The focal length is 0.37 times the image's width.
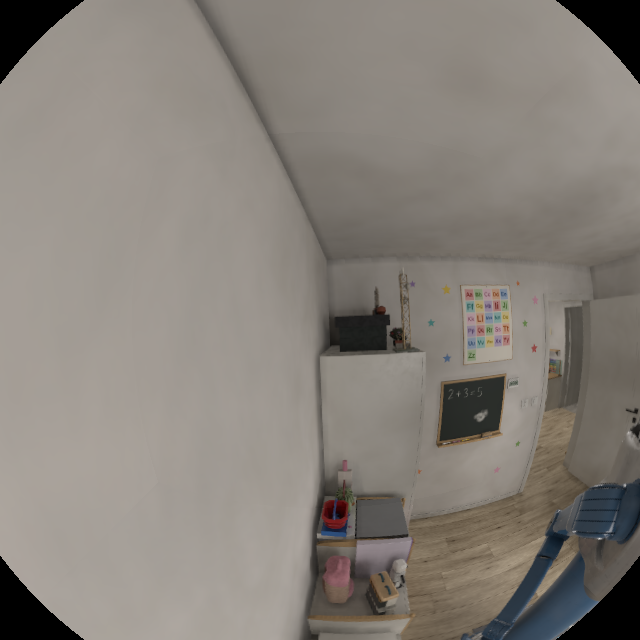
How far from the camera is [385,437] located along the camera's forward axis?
1086mm

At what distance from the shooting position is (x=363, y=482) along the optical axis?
1092 millimetres

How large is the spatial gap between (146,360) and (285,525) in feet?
1.98

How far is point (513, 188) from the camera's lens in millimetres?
633

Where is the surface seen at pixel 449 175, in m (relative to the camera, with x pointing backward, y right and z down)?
(-0.656, 0.460, -0.514)

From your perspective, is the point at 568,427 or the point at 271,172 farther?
the point at 568,427

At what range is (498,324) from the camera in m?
1.58

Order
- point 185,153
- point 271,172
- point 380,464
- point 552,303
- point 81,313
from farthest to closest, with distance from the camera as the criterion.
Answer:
point 552,303 → point 380,464 → point 271,172 → point 185,153 → point 81,313

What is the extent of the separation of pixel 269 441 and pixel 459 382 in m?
1.69

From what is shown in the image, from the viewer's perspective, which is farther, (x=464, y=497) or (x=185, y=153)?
(x=464, y=497)

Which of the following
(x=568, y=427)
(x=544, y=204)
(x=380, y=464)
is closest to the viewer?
(x=544, y=204)

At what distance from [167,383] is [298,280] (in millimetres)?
661

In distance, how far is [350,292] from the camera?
5.824ft

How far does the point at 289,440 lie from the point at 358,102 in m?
0.89

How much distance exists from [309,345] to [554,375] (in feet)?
17.28

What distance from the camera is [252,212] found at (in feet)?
1.42

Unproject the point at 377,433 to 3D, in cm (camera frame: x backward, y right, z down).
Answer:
(-109.2, 29.0, 57.2)

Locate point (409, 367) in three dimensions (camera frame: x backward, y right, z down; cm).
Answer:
(-108.1, 43.0, 22.8)

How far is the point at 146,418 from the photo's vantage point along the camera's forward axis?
166mm

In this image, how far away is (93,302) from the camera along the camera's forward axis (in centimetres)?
12.2

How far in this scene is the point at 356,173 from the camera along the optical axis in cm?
70.4

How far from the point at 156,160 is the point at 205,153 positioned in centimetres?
10.9

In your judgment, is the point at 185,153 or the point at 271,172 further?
the point at 271,172
